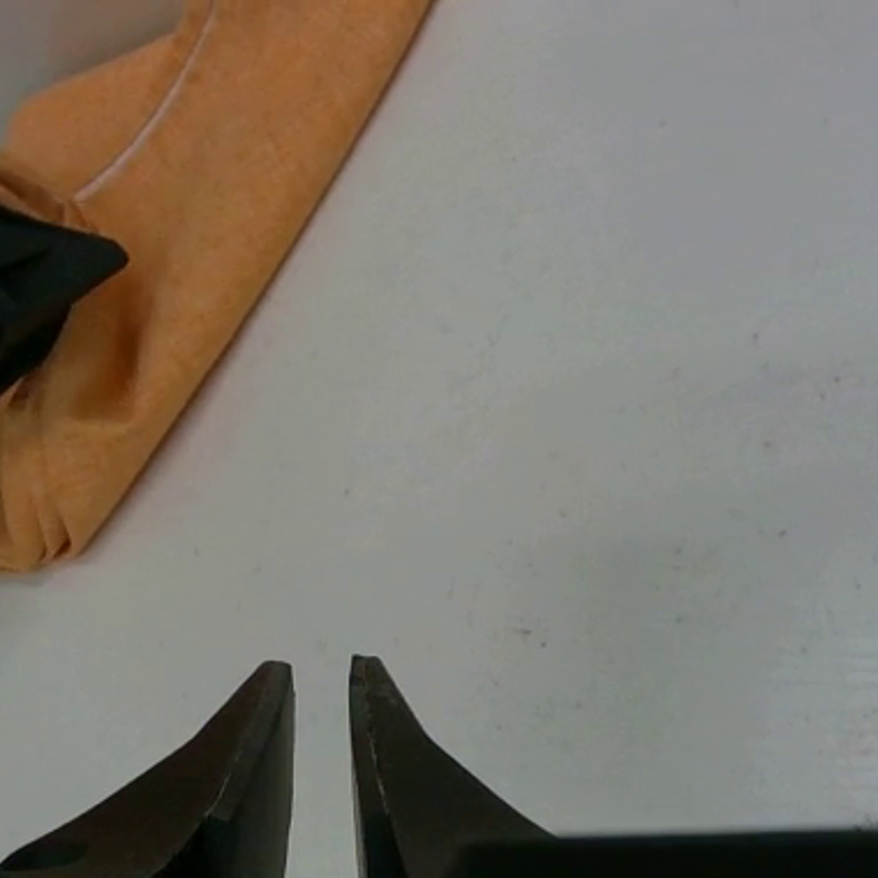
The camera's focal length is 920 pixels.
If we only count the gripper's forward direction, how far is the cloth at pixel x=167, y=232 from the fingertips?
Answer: About 0.360 meters.
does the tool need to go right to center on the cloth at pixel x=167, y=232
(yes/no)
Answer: No
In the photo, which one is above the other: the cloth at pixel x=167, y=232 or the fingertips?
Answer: The cloth at pixel x=167, y=232.
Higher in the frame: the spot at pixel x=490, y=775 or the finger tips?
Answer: The finger tips.
